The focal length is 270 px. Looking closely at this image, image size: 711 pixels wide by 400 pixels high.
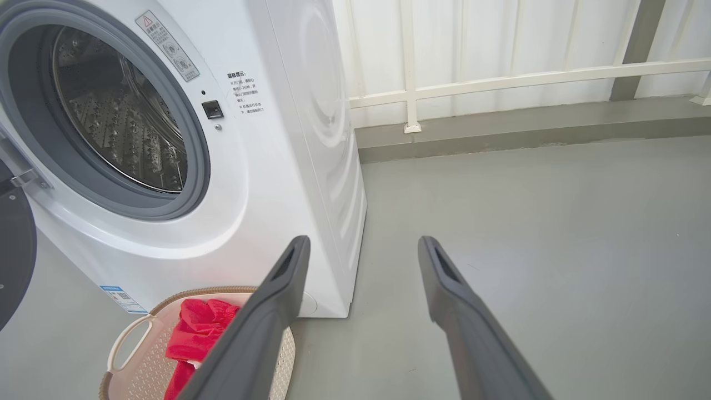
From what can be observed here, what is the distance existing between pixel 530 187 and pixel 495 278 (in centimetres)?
40.2

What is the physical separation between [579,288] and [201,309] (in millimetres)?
739

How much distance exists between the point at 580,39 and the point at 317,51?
112.5 cm

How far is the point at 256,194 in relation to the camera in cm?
40.2

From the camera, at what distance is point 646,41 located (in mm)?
945

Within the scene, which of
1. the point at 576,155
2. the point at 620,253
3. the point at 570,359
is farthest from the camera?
the point at 576,155

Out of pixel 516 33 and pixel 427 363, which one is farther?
pixel 516 33

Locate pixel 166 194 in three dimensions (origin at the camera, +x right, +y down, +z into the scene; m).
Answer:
(-0.357, -0.009, 0.515)

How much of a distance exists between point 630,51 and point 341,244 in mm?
1323

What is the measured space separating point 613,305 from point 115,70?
111.9 centimetres

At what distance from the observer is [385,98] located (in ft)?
3.772

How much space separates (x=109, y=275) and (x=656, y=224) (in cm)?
127.0

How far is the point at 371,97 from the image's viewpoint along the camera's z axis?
1.156m

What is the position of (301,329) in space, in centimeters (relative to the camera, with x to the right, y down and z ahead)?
(-11.2, 27.9, 57.8)

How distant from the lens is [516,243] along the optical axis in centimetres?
66.8

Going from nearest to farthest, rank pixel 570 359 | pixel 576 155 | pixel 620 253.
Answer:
pixel 570 359 < pixel 620 253 < pixel 576 155

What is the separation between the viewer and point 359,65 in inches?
44.46

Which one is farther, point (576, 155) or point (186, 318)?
point (576, 155)

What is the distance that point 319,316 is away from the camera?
0.567 metres

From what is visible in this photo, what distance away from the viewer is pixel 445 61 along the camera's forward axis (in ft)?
3.707

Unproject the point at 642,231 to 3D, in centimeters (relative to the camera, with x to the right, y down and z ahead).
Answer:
(67.8, 7.6, 61.2)

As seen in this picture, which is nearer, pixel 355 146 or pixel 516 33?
pixel 355 146

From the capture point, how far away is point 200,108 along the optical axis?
357mm
